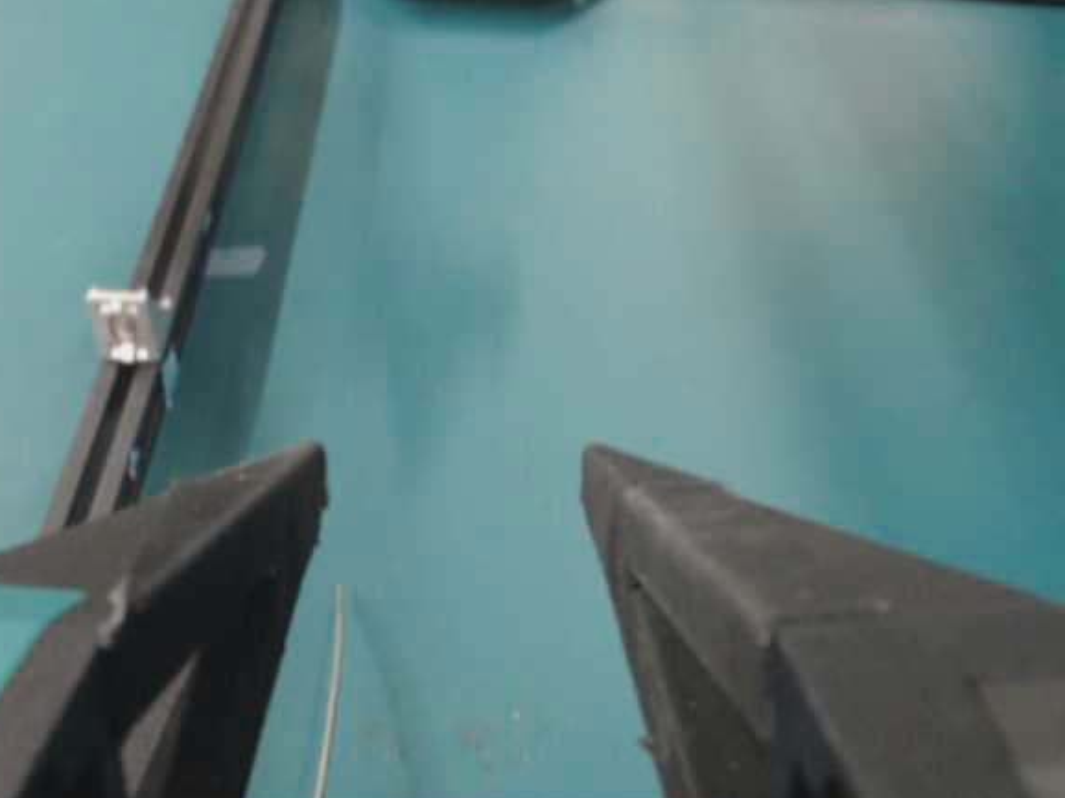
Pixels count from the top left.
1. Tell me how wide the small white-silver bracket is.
0.025 m
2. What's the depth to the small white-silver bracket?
0.385 m
